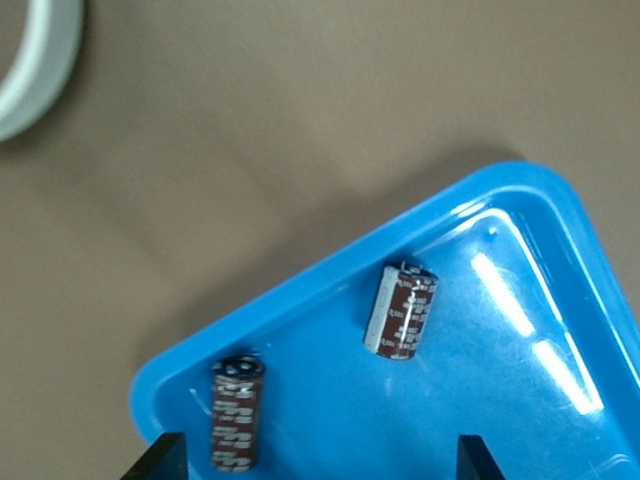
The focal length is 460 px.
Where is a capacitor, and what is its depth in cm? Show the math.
Pixel: (409, 286)
Edge pixels: (375, 303), (426, 319)
Apparent span = sqrt((426 - 375)**2 + (319 - 303)**2) = 53 px
Real span ~ 2.8 cm
Distance = focal length * real span / apparent span = 460 * 2.8 / 53 = 24.3 cm
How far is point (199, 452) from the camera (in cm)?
27.2
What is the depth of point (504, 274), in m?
0.256
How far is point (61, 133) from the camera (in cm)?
24.6
